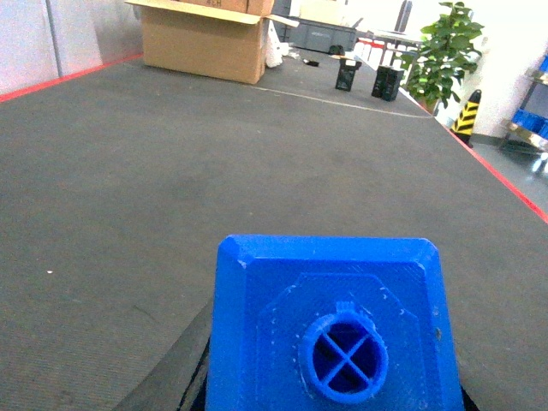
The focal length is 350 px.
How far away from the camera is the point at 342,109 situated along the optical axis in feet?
4.165

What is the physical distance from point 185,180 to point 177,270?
0.815ft

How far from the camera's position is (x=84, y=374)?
0.996ft

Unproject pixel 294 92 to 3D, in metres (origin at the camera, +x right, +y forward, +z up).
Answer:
(0.051, 1.384, 0.489)

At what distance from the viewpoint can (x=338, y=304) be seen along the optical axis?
66mm

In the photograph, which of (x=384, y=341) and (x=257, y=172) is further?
(x=257, y=172)

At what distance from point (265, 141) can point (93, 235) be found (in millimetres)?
505

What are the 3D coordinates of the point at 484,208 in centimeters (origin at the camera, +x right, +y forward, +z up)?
(44.4, 75.2, 1.1)

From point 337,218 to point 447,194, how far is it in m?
0.331

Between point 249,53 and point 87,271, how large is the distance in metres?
1.134

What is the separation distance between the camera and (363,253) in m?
0.068

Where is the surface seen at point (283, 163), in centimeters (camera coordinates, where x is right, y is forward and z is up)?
(0.6, 77.3, 11.1)

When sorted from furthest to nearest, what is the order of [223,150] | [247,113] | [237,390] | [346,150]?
[247,113], [346,150], [223,150], [237,390]

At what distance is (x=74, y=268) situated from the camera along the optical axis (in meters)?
0.407

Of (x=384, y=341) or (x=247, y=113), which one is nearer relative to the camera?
(x=384, y=341)

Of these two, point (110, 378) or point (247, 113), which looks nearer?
point (110, 378)

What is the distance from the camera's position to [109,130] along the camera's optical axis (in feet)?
2.534

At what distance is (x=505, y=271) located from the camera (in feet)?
1.806

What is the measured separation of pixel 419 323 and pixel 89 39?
1.456 meters

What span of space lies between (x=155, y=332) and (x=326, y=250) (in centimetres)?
33.2

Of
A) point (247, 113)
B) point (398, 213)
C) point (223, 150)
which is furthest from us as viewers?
point (247, 113)

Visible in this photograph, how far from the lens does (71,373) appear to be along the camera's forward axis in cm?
30.3

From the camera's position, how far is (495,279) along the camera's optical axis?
1.717 feet
